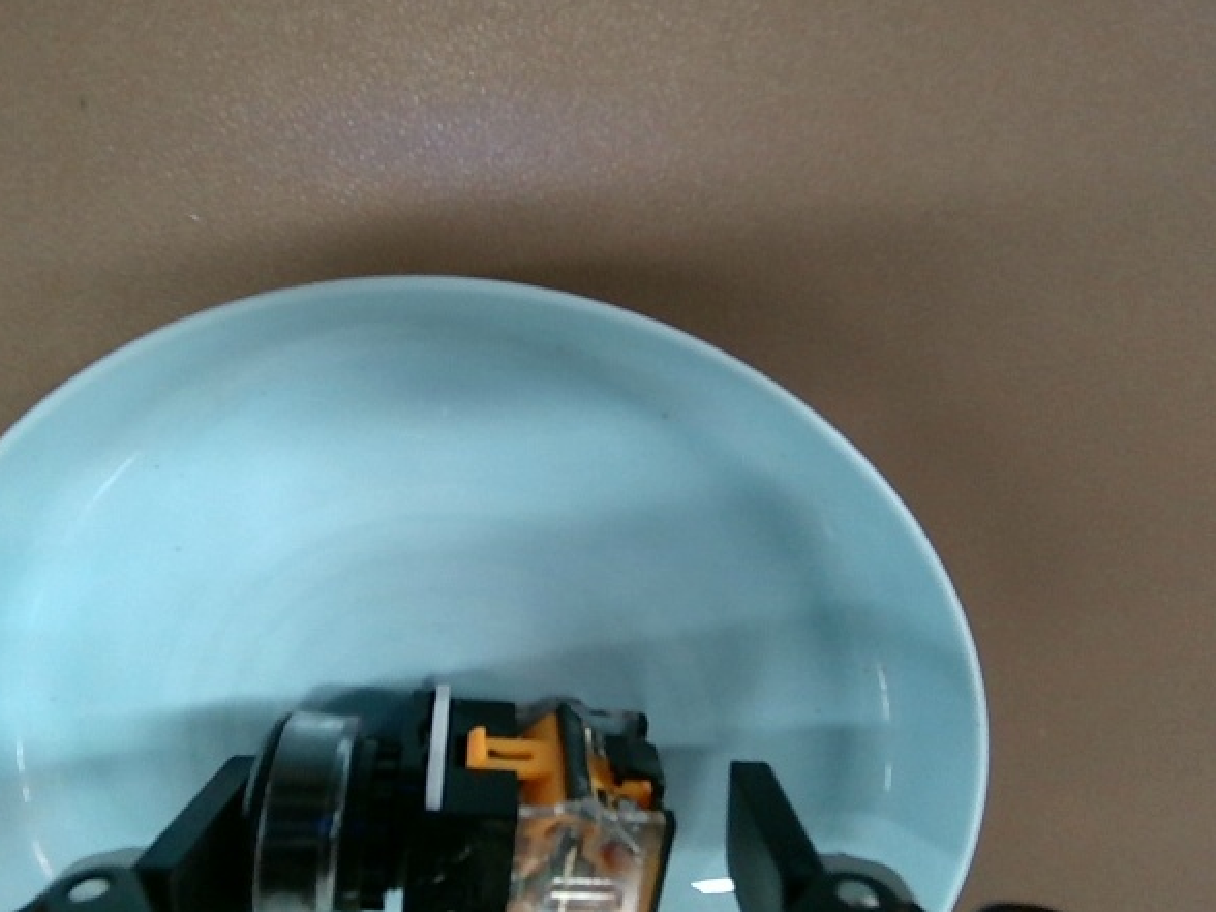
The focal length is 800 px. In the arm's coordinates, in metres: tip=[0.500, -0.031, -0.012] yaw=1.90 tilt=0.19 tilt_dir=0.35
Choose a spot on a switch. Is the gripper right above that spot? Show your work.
Switch: pixel (464, 840)
Going straight down, the gripper lands at: (508, 783)
Offset right in the image ~ -0.005 m
Offset up in the image ~ 0.017 m, after correcting for the viewing angle (in raw pixels, the point is below the landing spot)
Image right, in the arm's axes = (cos(yaw), sin(yaw)) = (cos(1.90), sin(1.90)) = (-0.323, 0.946)
Image up, in the arm's axes = (-sin(yaw), cos(yaw)) = (-0.946, -0.323)
Move = offset right * image right + offset up * image up = -0.005 * (-0.323, 0.946) + 0.017 * (-0.946, -0.323) = (-0.014, -0.010) m
New position = tip + move = (0.500, -0.031) + (-0.014, -0.010) = (0.486, -0.041) m
Length of the move = sqrt((-0.014)**2 + (-0.010)**2) = 0.017 m
Lined up (within 0.02 m)? 0.017 < 0.02, so yes
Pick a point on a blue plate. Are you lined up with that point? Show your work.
Blue plate: pixel (443, 511)
Going straight down, the gripper lands at: (508, 783)
Offset right in the image ~ -0.009 m
Offset up in the image ~ 0.062 m
Image right, in the arm's axes = (cos(yaw), sin(yaw)) = (cos(1.90), sin(1.90)) = (-0.323, 0.946)
Image up, in the arm's axes = (-sin(yaw), cos(yaw)) = (-0.946, -0.323)
Move = offset right * image right + offset up * image up = -0.009 * (-0.323, 0.946) + 0.062 * (-0.946, -0.323) = (-0.056, -0.029) m
New position = tip + move = (0.500, -0.031) + (-0.056, -0.029) = (0.444, -0.060) m
Length of the move = sqrt((-0.056)**2 + (-0.029)**2) = 0.063 m
Lined up (within 0.02 m)? 0.063 >= 0.02, so no
